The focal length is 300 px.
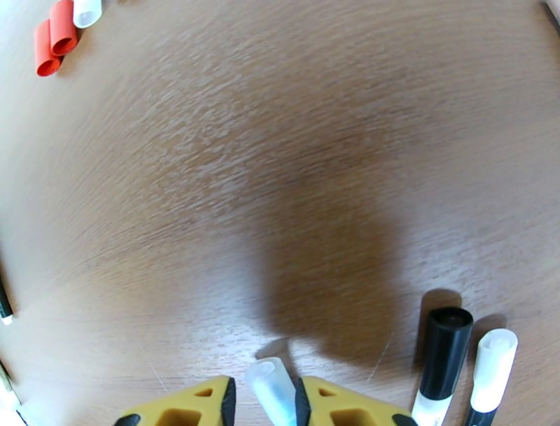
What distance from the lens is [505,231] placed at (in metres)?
0.07

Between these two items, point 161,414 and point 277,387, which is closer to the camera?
point 161,414

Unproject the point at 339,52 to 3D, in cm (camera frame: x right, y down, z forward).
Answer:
(2.0, -5.6, 7.6)

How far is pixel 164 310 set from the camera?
0.386ft

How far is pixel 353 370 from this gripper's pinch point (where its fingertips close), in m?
0.03

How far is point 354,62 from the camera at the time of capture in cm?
7.6

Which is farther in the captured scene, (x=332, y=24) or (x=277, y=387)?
(x=277, y=387)

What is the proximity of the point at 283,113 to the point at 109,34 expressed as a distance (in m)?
0.10

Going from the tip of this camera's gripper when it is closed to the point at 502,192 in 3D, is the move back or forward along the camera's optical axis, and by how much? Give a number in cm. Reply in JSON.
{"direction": "back", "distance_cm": 1.9}

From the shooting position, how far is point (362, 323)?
95 mm

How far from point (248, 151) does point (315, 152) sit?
0.85 inches

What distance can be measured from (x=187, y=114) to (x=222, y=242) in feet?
0.15

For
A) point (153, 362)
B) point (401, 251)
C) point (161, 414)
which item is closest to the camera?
point (161, 414)

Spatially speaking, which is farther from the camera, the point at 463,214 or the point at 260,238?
the point at 260,238

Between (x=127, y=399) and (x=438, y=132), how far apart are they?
214 mm

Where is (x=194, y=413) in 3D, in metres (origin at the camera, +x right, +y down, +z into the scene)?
(-0.021, 0.047, 0.065)

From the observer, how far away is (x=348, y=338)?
0.10 meters

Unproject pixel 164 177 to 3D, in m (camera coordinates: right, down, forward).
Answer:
(-0.040, -0.021, 0.102)

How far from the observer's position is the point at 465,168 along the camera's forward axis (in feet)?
0.24

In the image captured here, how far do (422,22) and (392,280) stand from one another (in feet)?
0.28

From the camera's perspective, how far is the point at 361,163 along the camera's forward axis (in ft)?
0.27

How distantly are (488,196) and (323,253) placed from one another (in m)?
0.06

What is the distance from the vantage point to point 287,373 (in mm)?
104

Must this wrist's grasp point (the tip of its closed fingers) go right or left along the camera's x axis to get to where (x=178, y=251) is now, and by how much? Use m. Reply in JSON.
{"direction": "left", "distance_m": 0.038}

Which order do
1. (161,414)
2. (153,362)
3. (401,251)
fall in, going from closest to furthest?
(161,414)
(401,251)
(153,362)

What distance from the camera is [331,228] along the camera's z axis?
0.09 meters

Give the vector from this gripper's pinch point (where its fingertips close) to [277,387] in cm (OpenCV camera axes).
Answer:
(-0.1, 0.6, 0.6)
